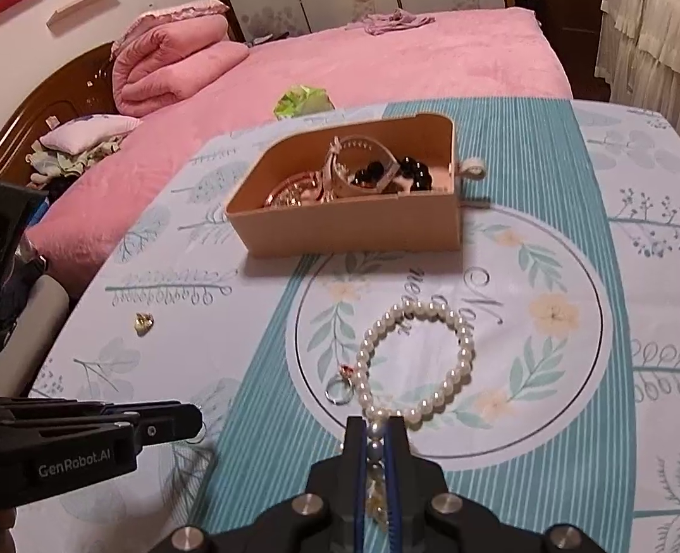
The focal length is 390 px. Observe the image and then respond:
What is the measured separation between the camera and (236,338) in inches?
10.40

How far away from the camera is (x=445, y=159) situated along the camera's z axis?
1.093 feet

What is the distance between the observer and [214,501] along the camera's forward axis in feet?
0.605

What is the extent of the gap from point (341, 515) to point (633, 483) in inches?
6.10

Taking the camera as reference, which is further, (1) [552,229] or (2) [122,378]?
(2) [122,378]

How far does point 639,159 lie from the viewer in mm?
279

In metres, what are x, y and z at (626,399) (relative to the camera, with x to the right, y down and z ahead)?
(0.149, 0.060, 0.154)

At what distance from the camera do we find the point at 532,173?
30.0 cm

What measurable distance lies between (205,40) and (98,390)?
81.89 inches

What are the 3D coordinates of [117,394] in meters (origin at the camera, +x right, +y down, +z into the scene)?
(-0.181, 0.088, 0.264)

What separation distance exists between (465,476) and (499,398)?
4.5 cm

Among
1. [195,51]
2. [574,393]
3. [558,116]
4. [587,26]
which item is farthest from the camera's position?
[587,26]

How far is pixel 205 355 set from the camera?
0.860 ft

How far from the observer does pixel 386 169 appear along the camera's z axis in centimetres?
33.5

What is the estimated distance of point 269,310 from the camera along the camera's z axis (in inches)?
10.76

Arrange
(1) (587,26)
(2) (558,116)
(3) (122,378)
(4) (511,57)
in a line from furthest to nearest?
(1) (587,26) → (4) (511,57) → (2) (558,116) → (3) (122,378)

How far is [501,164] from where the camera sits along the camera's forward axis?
1.043 feet

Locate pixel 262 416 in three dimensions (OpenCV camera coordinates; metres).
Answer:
(-0.047, 0.081, 0.215)

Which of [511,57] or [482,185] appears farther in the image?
[511,57]

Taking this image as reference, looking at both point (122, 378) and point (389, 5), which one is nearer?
point (122, 378)

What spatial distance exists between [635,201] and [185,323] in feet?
1.247

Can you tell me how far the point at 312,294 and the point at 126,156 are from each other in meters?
1.326

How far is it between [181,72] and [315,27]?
54.72 inches
